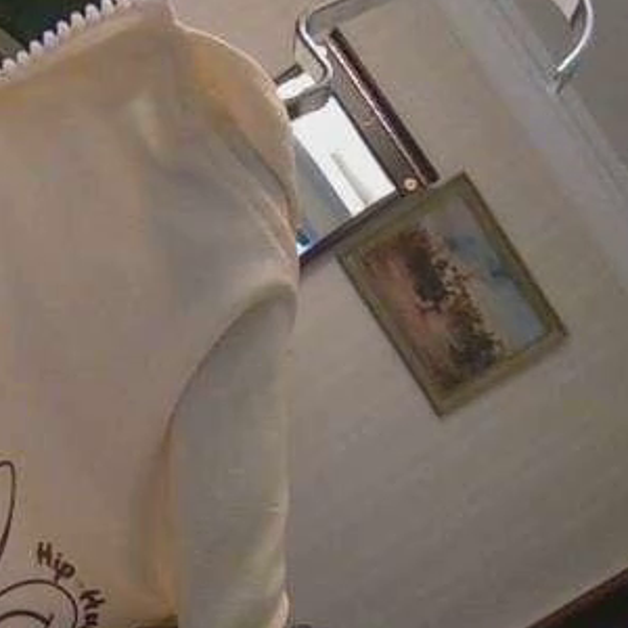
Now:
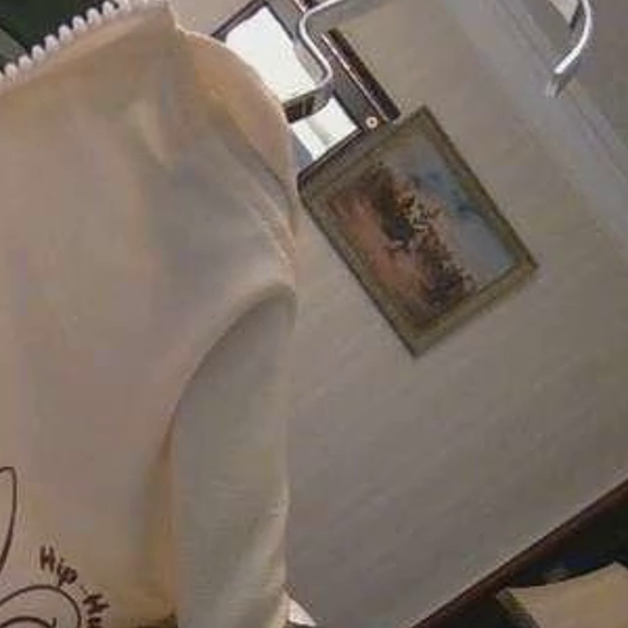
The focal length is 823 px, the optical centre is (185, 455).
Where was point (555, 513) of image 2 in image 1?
[575, 584]
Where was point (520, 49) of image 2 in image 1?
[561, 122]
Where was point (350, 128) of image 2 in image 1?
[388, 188]
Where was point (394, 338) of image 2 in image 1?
[422, 397]
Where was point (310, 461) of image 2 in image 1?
[330, 514]
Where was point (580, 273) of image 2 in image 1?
[612, 344]
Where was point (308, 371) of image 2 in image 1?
[333, 424]
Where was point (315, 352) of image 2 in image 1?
[340, 406]
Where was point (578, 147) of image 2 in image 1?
[615, 221]
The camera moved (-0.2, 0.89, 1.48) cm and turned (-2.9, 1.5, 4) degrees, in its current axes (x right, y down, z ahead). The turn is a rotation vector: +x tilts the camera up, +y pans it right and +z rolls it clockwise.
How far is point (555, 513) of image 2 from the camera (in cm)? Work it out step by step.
Same point in image 1: (575, 584)
Lens distortion: small
With the camera's turn undone = (575, 584) rotated by (2.9, -1.5, -4) degrees = (553, 514)
Parallax in x = 553 - 555 = -2 px, too small to triangulate
Depth ~ 355.5 cm
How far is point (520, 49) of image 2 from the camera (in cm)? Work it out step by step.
Same point in image 1: (561, 122)
Lens distortion: small
With the camera's turn undone = (561, 122) rotated by (2.9, -1.5, -4) degrees = (518, 51)
Parallax in x = 518 - 520 = -2 px, too small to triangulate
Depth ~ 328.0 cm
